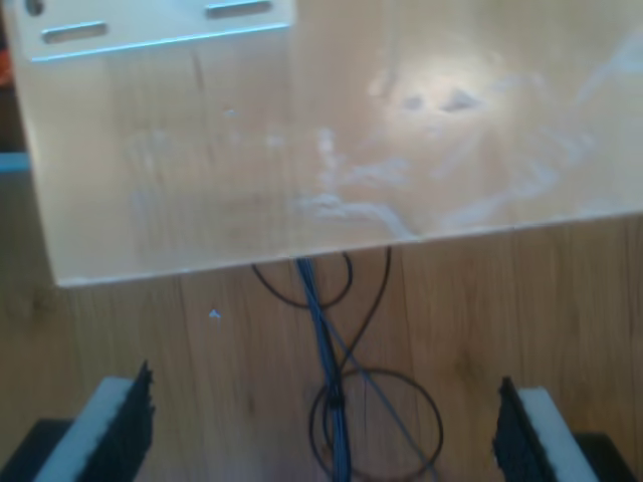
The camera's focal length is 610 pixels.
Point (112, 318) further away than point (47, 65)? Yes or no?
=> Yes
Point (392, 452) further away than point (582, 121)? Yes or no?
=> Yes
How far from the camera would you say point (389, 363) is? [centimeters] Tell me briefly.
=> From the lens, point (389, 363) is about 84.4 centimeters away.
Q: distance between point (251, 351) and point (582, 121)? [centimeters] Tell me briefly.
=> A string stretched from point (251, 351) to point (582, 121) would measure 63.4 centimeters.
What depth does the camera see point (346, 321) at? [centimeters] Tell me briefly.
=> The z-distance from the camera to point (346, 321) is 82.9 centimeters.
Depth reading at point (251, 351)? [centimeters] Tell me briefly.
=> The range from the camera to point (251, 351) is 85.7 centimeters.
